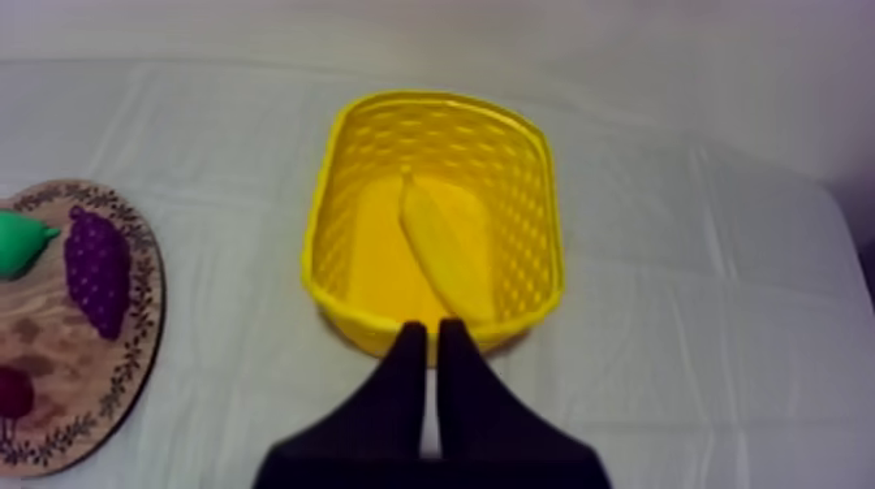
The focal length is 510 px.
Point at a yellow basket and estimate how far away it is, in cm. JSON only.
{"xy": [521, 195], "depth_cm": 44.0}
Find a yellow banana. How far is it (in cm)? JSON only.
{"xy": [443, 254], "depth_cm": 45.7}
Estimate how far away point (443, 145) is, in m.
0.46
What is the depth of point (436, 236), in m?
0.47
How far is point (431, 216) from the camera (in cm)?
47.5
